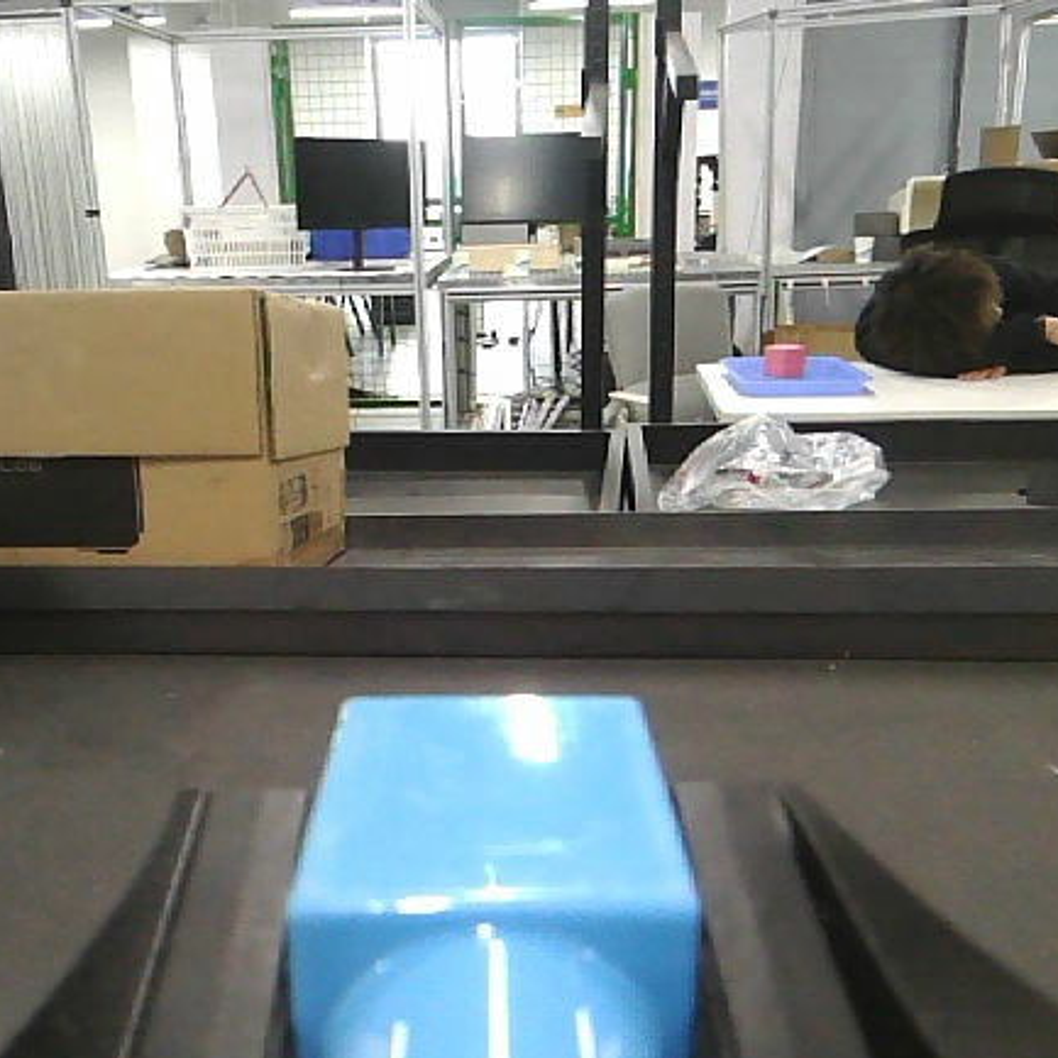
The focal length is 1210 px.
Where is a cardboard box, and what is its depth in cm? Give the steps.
Pixel: (106, 426)
Edges: (25, 294), (25, 563)
Apparent size = 563 - 294 = 269 px
Physical size ~ 21.4 cm
Depth = focal length * physical size / apparent size = 1210 * 21.4 / 269 = 96.3 cm
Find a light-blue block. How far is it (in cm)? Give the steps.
Pixel: (497, 905)
Edges: (289, 933), (700, 933)
Apparent size = 700 - 289 = 411 px
Physical size ~ 2.8 cm
Depth = focal length * physical size / apparent size = 1210 * 2.8 / 411 = 8.2 cm
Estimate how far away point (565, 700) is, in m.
0.11
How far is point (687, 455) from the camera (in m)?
1.70
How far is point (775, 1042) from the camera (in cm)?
7.9
